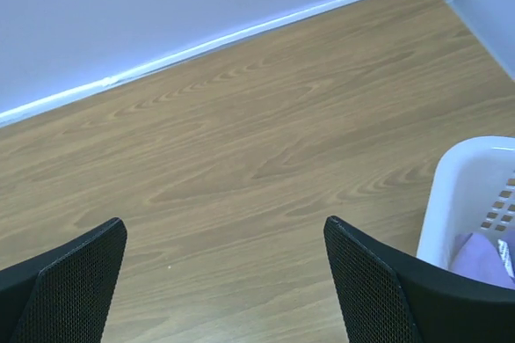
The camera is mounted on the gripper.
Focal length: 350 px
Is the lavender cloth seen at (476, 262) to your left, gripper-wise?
no
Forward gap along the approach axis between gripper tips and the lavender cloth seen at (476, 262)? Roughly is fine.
around 0.04 meters
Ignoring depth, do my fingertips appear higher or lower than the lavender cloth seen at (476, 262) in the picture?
higher
